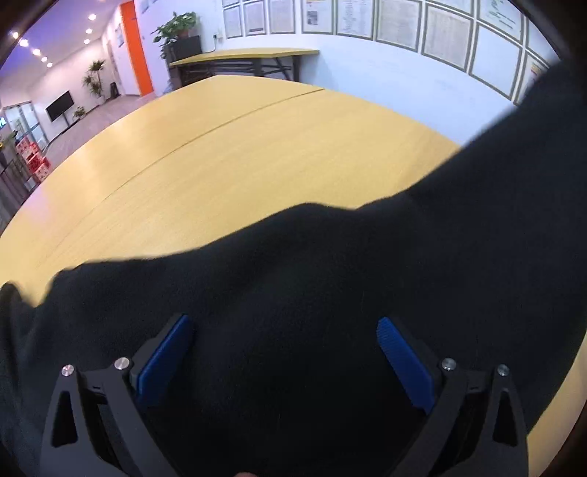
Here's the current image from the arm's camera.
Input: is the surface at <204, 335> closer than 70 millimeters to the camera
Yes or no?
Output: no
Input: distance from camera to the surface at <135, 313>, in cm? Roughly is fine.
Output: 13 centimeters
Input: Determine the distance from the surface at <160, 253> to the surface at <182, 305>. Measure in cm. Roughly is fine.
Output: 6 centimeters
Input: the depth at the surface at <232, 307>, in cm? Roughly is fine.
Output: 13 centimeters
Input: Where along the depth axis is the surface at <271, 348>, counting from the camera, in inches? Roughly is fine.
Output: 5 inches
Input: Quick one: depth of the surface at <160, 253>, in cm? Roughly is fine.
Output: 16 centimeters
